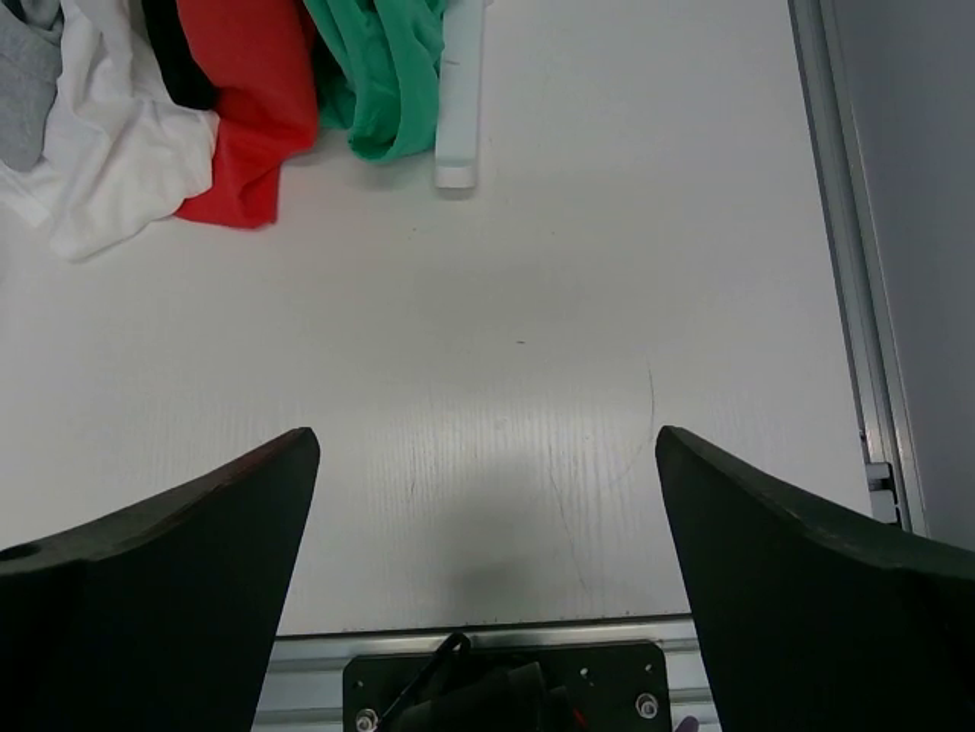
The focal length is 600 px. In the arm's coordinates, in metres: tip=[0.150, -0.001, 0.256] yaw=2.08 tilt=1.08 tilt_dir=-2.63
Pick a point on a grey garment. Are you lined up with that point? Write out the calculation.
Grey garment: at (28, 87)
Where the gripper would land if lowered straight down: (493, 474)
Offset right in the image ~ -0.303 m
Offset up in the image ~ 0.247 m
Image right, in the arm's axes = (cos(yaw), sin(yaw)) = (cos(2.08), sin(2.08)) = (-0.487, 0.873)
Image up, in the arm's axes = (-sin(yaw), cos(yaw)) = (-0.873, -0.487)
Move = offset right * image right + offset up * image up = -0.303 * (-0.487, 0.873) + 0.247 * (-0.873, -0.487) = (-0.068, -0.385) m
Goal = tip + move = (0.150, -0.001) + (-0.068, -0.385) = (0.082, -0.386) m
Distance to move = sqrt((-0.068)**2 + (-0.385)**2) = 0.391 m
Lined up (within 0.02 m)? 0.391 >= 0.02, so no
